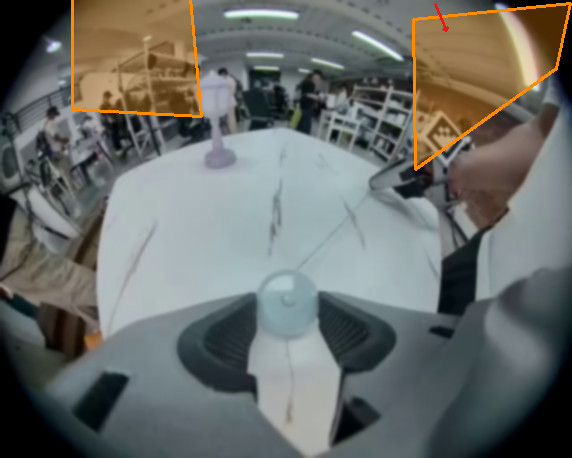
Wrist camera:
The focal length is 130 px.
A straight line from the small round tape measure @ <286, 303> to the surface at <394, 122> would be 456.8 cm long.
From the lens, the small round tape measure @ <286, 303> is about 9.8 cm away.
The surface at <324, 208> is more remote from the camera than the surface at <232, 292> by 9.4 cm.
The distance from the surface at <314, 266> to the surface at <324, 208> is 10.3 cm.
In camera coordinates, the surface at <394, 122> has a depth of 237.9 cm.
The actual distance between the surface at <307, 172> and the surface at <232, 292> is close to 27.1 cm.
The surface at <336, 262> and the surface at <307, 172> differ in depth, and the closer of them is the surface at <336, 262>.
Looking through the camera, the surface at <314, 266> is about 14.5 cm away.
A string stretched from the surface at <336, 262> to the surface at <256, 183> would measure 18.7 cm.
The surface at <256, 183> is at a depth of 23.8 cm.
